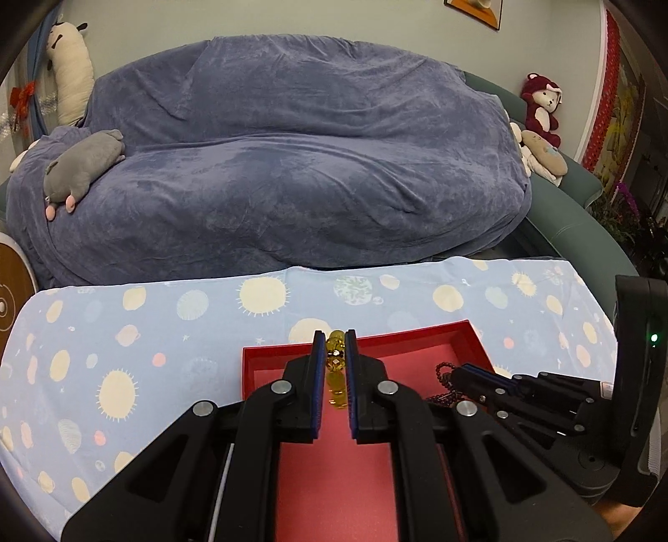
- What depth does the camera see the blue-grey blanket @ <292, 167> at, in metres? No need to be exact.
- 0.71m
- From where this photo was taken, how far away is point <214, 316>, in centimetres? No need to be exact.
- 29cm
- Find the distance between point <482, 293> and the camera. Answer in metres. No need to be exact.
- 0.36m
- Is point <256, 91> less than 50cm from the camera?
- no
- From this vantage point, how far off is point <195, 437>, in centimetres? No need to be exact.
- 5cm
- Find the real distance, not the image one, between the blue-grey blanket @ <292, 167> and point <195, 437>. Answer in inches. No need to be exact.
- 30in
